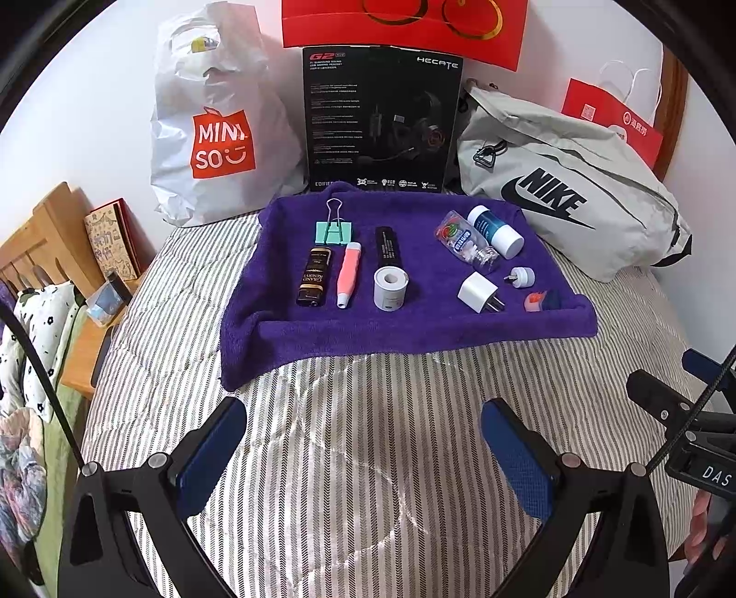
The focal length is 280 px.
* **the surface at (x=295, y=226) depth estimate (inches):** 13
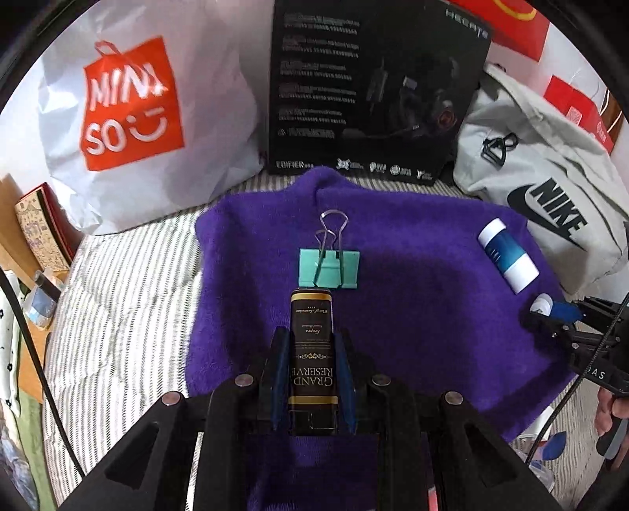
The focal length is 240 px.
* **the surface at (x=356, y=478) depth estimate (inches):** 4
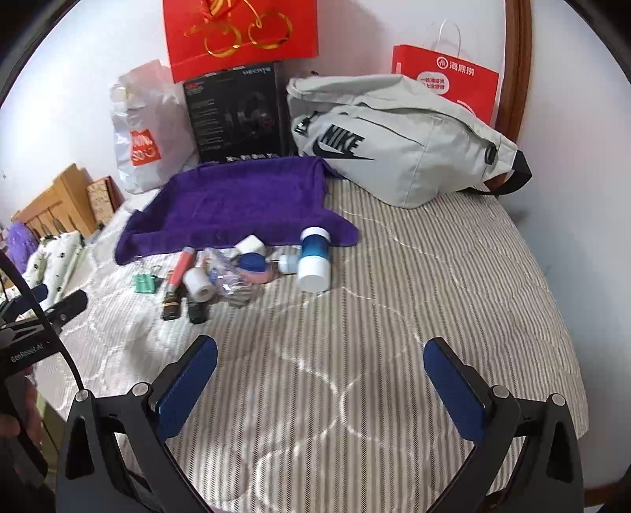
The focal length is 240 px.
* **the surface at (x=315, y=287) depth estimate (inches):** 11
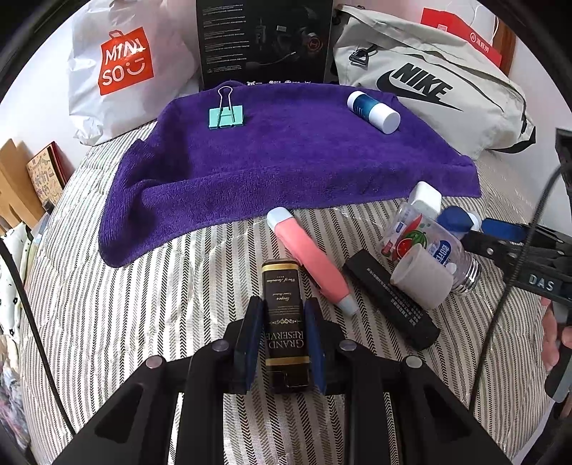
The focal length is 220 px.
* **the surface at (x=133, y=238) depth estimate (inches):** 5
